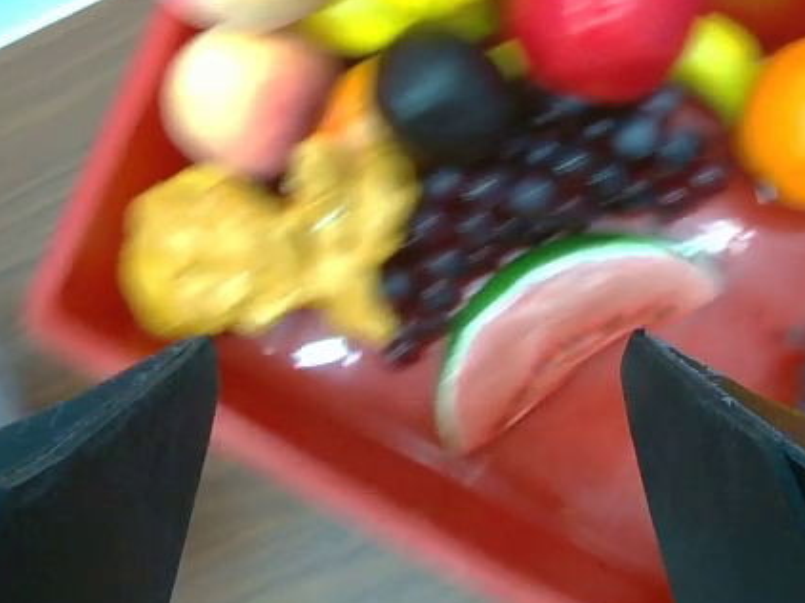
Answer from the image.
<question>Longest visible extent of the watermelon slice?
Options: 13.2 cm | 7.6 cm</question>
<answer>13.2 cm</answer>
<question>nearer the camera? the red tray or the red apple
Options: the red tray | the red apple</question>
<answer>the red apple</answer>
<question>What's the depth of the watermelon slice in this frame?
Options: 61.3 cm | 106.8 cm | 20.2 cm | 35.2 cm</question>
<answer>35.2 cm</answer>
